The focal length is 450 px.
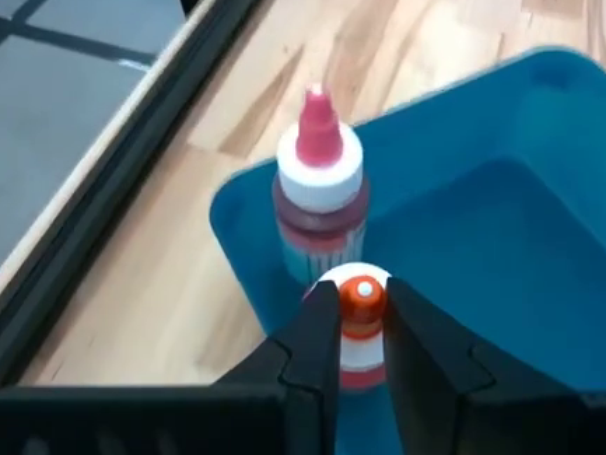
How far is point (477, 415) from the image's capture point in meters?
0.055

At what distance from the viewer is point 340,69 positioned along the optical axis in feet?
0.961

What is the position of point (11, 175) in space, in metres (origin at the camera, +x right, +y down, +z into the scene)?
(-0.803, -0.143, 1.280)

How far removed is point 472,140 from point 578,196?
2.49 inches

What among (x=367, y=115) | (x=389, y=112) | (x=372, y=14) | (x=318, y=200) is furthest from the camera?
(x=372, y=14)

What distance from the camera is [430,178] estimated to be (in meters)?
0.241

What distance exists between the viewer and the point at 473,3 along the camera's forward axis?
1.046 feet

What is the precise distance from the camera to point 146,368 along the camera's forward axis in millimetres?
208

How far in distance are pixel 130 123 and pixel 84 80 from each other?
139.0 centimetres

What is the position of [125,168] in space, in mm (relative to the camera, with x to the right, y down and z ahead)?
(-95, -32, 246)

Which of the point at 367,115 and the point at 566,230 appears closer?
the point at 566,230

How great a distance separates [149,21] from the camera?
1.570 meters

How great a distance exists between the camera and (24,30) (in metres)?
1.585

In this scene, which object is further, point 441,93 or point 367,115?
point 367,115

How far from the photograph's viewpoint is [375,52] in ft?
0.980

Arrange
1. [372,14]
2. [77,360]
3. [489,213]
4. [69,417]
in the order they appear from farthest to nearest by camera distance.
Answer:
[372,14] → [489,213] → [77,360] → [69,417]

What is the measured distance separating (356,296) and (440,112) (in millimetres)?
129

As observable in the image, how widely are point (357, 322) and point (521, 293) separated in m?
0.144

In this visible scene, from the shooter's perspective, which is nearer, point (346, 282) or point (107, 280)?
point (346, 282)

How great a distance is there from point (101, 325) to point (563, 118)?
0.248m

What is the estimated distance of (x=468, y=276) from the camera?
22.0 centimetres

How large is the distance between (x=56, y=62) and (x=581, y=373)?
67.24 inches

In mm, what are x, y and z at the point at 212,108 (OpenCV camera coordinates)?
(-56, -73, 281)
